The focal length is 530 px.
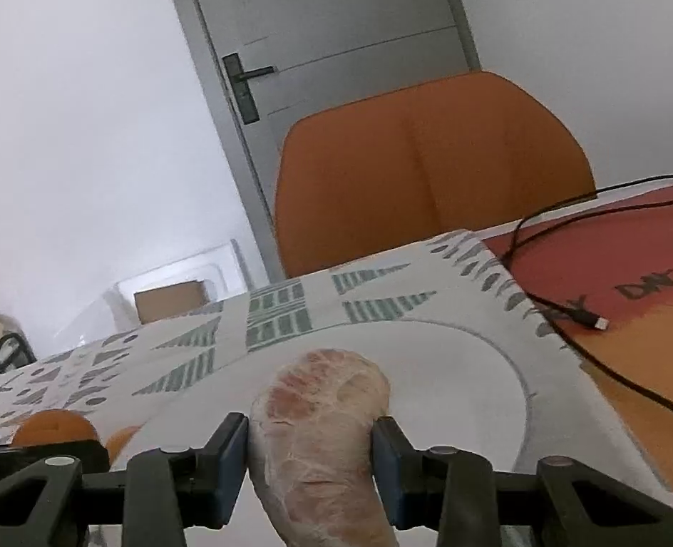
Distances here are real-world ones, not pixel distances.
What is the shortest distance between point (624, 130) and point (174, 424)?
3.495 ft

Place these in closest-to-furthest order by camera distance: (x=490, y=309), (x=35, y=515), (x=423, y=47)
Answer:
(x=35, y=515) < (x=490, y=309) < (x=423, y=47)

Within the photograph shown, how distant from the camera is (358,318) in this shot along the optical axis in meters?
0.427

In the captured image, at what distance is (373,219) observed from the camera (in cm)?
78.7

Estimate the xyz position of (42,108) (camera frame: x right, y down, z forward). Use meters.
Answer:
(-1.025, -0.594, 1.608)

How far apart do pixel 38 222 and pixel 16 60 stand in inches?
23.98

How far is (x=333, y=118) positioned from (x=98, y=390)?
0.555 metres

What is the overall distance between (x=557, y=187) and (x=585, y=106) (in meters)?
0.532

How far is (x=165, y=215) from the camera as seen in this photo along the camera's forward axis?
69.31 inches

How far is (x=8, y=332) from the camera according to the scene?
1.746 m

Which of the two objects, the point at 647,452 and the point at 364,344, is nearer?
the point at 647,452

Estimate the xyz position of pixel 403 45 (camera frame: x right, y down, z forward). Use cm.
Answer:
(22.7, -75.5, 164.7)

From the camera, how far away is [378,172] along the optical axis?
801 millimetres

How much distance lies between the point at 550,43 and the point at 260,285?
47.95 inches

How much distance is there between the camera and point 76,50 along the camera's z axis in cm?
156.1

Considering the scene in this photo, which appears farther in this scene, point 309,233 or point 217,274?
point 217,274

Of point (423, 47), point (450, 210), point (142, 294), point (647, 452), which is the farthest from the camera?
point (142, 294)

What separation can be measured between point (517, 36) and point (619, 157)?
1.634 feet

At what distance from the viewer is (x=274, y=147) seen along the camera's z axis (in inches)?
67.57

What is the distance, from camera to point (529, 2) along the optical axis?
1172 mm

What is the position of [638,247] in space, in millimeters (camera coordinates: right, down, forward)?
(261, -25, 408)

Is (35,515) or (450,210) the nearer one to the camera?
(35,515)

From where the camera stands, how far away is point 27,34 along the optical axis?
4.982 ft
